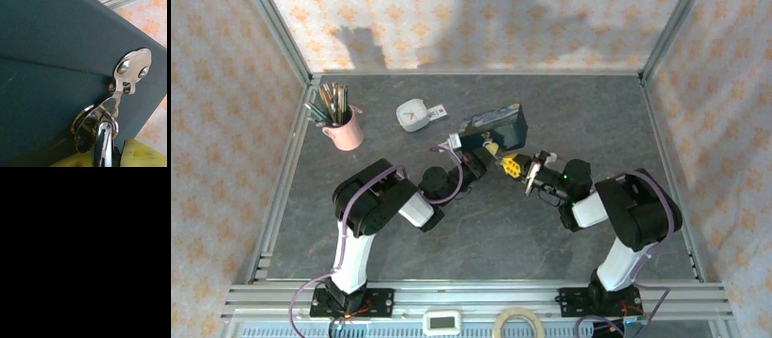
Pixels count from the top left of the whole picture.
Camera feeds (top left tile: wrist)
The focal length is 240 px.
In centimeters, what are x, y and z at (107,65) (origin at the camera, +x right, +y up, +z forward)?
(0.9, 0.7, 8.5)

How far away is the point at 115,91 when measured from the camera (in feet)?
0.33

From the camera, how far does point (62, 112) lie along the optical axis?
8.5cm

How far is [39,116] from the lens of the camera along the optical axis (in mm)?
77

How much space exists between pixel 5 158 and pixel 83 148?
32mm

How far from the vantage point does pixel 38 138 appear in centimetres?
8.2

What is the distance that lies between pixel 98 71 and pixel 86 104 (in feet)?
0.05

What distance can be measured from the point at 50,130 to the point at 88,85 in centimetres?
2.1

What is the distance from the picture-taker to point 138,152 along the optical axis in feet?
0.28

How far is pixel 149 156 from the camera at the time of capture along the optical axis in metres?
0.08

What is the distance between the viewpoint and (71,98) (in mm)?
84

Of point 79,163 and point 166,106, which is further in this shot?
point 166,106

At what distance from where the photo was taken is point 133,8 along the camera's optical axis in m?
0.72

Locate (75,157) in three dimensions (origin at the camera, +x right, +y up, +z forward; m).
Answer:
(-0.003, -0.026, 0.084)

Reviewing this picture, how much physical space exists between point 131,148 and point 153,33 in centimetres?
65.9

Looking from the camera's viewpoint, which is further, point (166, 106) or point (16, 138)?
point (166, 106)

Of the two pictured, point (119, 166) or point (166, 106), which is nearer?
point (119, 166)

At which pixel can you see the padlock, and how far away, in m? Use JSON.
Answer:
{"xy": [101, 141], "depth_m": 0.076}
